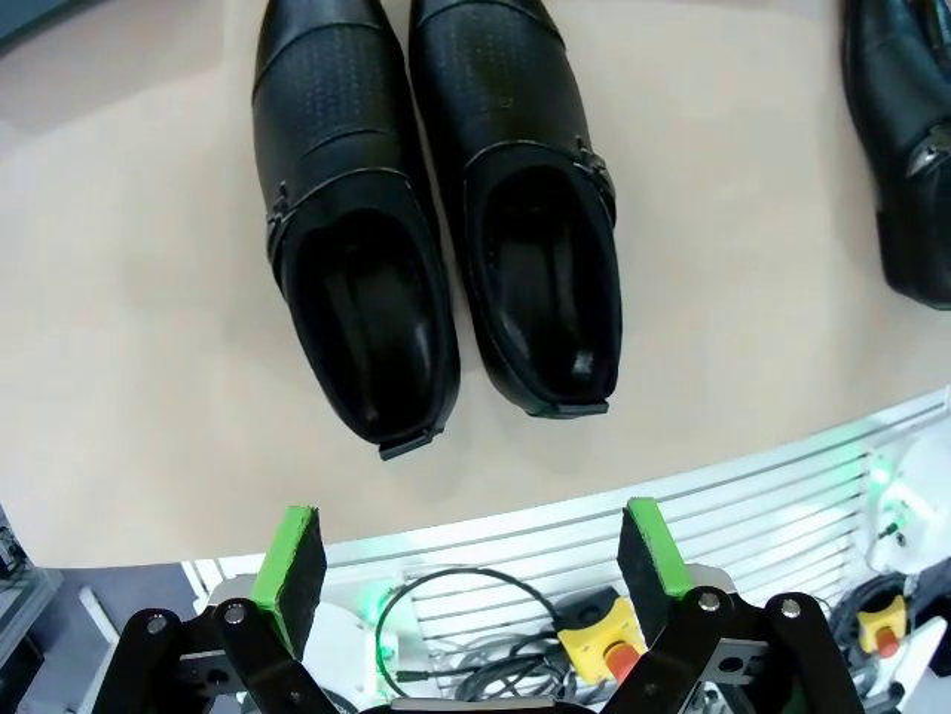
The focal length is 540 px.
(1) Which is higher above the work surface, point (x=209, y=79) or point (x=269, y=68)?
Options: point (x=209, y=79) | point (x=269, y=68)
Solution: point (x=269, y=68)
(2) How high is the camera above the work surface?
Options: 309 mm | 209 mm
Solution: 309 mm
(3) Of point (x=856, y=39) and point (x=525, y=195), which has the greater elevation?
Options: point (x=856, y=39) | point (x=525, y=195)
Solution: point (x=525, y=195)
